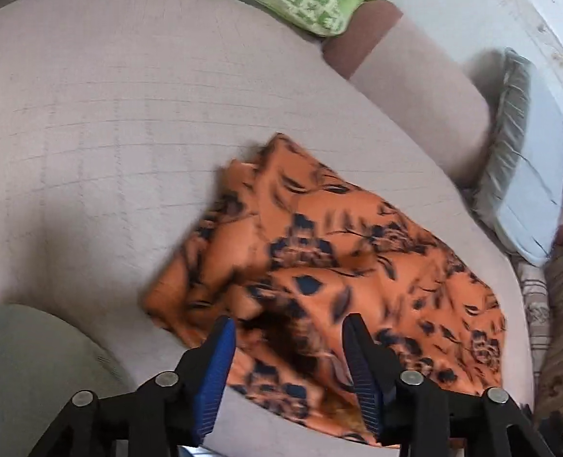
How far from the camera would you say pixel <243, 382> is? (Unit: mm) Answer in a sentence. Pixel <243, 382> appears at a camera distance of 181 millimeters.
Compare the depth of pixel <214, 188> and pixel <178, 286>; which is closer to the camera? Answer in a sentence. In this photo, of pixel <214, 188> and pixel <178, 286>, the one closer to the camera is pixel <178, 286>.
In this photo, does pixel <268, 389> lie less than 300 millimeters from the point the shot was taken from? yes
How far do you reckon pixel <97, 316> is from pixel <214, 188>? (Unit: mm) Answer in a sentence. In the real scene, pixel <97, 316> and pixel <214, 188> are separated by 161 millimeters, point to point.
